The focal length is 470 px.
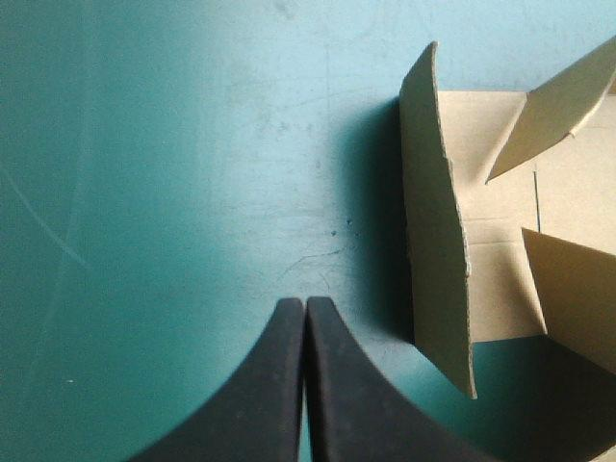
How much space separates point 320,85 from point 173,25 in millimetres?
101

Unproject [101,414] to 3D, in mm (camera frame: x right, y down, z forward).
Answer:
(-121, 123, 286)

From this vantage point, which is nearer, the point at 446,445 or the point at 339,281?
the point at 446,445

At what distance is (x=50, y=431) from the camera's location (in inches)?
11.02

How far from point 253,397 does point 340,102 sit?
27.2cm

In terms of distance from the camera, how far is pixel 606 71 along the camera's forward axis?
25.5 centimetres

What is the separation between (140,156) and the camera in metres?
0.297

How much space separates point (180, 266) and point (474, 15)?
270mm

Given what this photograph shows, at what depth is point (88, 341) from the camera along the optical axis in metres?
0.286

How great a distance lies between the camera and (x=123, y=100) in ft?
0.974

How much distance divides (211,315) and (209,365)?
3.1cm

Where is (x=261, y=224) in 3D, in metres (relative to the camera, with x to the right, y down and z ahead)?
(-0.028, 0.012, 0.311)

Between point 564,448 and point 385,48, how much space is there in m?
0.314

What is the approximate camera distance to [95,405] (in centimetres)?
28.6

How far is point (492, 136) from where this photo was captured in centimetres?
34.4

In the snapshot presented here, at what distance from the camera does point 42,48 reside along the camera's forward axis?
28.9cm

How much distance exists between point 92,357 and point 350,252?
0.172 m

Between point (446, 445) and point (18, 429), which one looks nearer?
point (446, 445)

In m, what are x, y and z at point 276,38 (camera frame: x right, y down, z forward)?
(-0.018, -0.112, 0.318)

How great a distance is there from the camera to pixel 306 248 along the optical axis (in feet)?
1.039
